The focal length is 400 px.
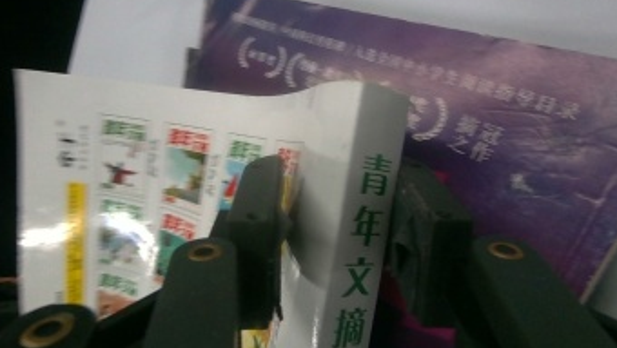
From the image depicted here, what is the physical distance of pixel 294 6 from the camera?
163 millimetres

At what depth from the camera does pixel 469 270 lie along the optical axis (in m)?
0.07

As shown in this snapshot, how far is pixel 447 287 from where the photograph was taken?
0.257 feet

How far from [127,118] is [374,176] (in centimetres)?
12.4

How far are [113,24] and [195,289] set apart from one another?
41.0 cm

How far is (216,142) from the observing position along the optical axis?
15.5 centimetres

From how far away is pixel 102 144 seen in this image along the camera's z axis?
0.18 metres

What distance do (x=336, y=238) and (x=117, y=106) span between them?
12.8 centimetres

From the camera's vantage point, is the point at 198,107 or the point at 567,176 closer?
the point at 567,176

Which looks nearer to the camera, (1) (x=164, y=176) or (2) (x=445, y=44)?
(2) (x=445, y=44)

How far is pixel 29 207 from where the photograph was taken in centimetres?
19.7

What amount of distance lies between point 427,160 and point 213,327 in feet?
0.22

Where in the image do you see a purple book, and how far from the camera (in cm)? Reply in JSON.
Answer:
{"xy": [528, 162], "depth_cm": 9.8}

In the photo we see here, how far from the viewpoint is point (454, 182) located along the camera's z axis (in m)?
0.11

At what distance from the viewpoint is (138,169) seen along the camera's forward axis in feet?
0.56

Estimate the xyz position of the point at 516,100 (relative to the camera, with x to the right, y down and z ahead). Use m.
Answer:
(0.053, -0.019, 0.102)

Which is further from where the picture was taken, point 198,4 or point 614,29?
point 198,4

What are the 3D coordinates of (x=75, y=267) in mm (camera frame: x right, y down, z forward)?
(-116, 47, 194)
